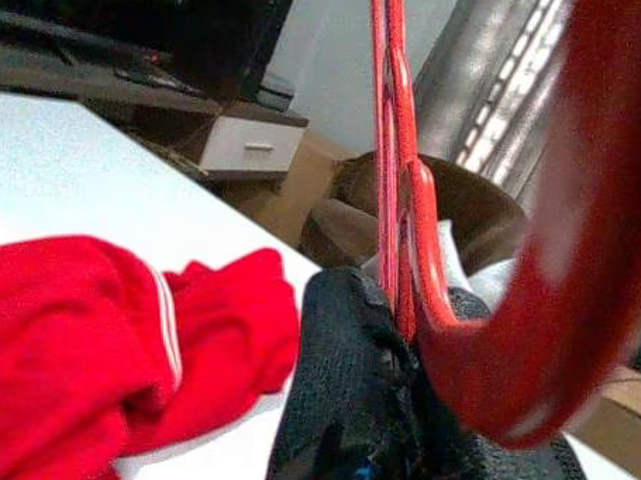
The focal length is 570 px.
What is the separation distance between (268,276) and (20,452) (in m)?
0.299

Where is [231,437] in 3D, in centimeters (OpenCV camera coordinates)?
(-6.3, 14.0, 40.6)

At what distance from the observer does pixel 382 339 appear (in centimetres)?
7.1

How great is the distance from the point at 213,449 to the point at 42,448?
0.155 metres

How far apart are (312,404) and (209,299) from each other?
41.7 cm

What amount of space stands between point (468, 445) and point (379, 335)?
17 millimetres

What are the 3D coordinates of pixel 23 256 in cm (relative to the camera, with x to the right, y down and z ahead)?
(-17.8, 1.0, 35.3)

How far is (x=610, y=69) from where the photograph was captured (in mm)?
45

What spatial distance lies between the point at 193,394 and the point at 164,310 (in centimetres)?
6.2

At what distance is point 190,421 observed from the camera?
0.378m

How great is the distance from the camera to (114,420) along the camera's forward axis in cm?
28.3

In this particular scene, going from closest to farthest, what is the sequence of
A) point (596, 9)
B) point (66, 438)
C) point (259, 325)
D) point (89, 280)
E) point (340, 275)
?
point (596, 9), point (340, 275), point (66, 438), point (89, 280), point (259, 325)

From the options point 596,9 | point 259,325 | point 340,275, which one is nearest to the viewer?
point 596,9

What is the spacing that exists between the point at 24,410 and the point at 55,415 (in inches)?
0.50

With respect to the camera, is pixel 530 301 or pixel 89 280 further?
pixel 89 280

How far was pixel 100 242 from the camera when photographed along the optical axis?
0.400 metres

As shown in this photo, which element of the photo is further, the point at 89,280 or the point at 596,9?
the point at 89,280

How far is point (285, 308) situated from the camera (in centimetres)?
49.3

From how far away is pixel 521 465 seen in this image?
61 millimetres

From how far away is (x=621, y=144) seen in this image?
0.045m

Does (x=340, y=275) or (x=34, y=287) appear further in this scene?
(x=34, y=287)

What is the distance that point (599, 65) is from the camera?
45 mm

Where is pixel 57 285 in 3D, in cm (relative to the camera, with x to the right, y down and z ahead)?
(-14.7, 2.5, 32.7)
